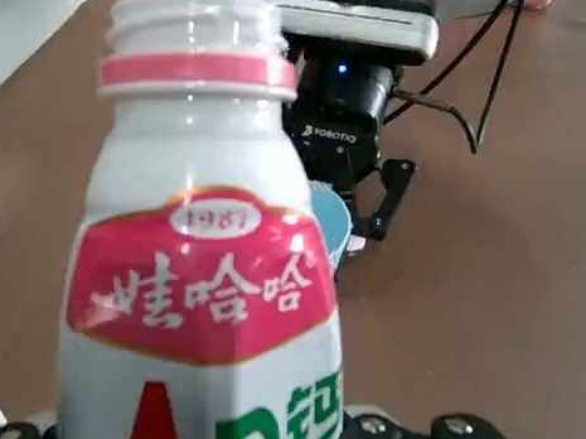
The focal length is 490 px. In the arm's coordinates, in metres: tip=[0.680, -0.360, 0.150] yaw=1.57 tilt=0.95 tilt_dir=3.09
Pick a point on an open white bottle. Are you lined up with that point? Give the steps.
Open white bottle: pixel (203, 284)
Going straight down, the gripper lands at: (229, 375)
Offset right in the image ~ -0.005 m
Offset up in the image ~ -0.029 m (measured parallel to the ground, though from here the point appears above the landing spot)
Image right, in the arm's axes = (cos(yaw), sin(yaw)) = (cos(1.57), sin(1.57)) = (0.001, 1.000)
Image up, in the arm's axes = (-sin(yaw), cos(yaw)) = (-1.000, 0.001)
Move = offset right * image right + offset up * image up = -0.005 * (0.001, 1.000) + (-0.029) * (-1.000, 0.001) = (0.029, -0.005) m
New position = tip + move = (0.680, -0.360) + (0.029, -0.005) = (0.709, -0.365) m
Distance to move = sqrt(0.029**2 + (-0.005)**2) = 0.029 m
Lined up (within 0.02 m)? 0.029 >= 0.02, so no
